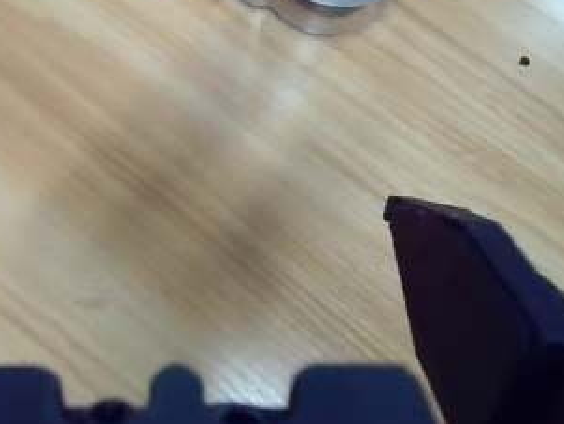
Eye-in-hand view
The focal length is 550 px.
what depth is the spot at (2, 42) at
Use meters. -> 0.253 meters
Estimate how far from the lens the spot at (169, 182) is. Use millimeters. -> 254 millimeters
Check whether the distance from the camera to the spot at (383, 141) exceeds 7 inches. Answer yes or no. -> Yes
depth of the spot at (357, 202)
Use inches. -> 10.5 inches
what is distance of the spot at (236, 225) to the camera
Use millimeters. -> 256 millimeters
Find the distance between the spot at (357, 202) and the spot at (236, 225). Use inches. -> 2.2 inches
